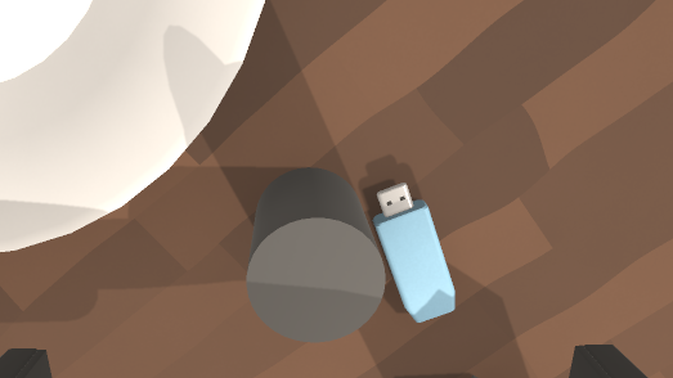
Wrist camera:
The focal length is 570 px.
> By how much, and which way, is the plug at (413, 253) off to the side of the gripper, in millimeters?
Right: 28 millimeters.
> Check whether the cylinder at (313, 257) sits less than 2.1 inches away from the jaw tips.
Yes.
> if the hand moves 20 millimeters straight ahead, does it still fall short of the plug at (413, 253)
Yes.
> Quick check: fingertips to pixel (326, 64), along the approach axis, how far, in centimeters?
Around 5.5 centimeters.
